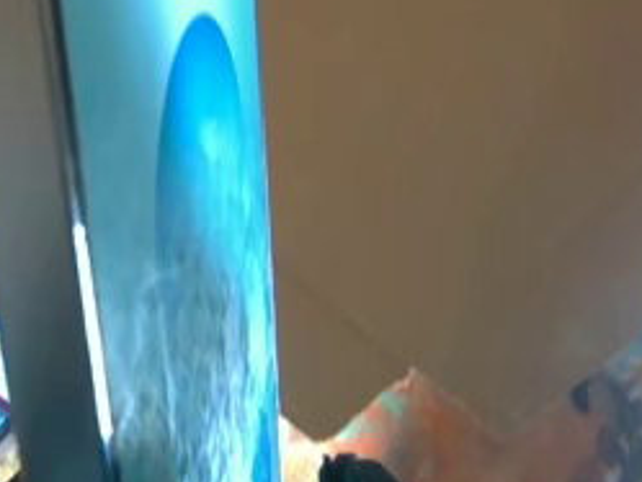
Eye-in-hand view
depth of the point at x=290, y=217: 91.0 centimetres.
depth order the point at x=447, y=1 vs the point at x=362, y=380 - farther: The point at x=362, y=380.
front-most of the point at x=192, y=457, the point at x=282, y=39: The point at x=192, y=457.
